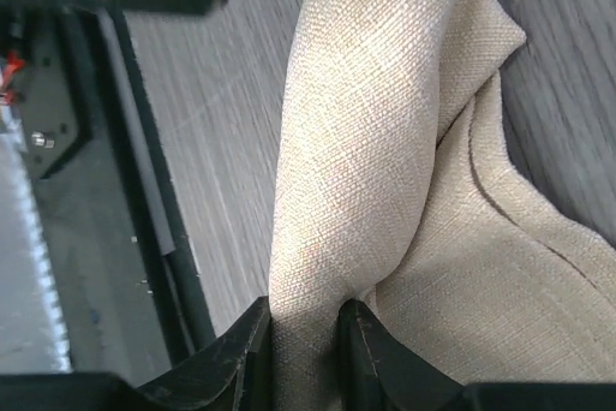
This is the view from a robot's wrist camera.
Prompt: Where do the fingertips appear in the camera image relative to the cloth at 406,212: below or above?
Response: below

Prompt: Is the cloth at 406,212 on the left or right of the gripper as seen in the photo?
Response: right

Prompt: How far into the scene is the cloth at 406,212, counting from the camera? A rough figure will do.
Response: 12 centimetres

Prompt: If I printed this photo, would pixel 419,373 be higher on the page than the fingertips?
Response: no

